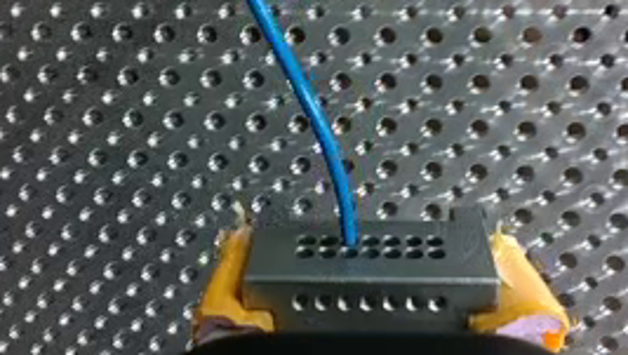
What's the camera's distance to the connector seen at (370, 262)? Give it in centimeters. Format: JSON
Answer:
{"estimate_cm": 11.7}
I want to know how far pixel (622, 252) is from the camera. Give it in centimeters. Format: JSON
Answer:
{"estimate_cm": 30.4}
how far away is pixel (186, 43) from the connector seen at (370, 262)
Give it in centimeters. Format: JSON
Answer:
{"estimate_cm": 22.6}
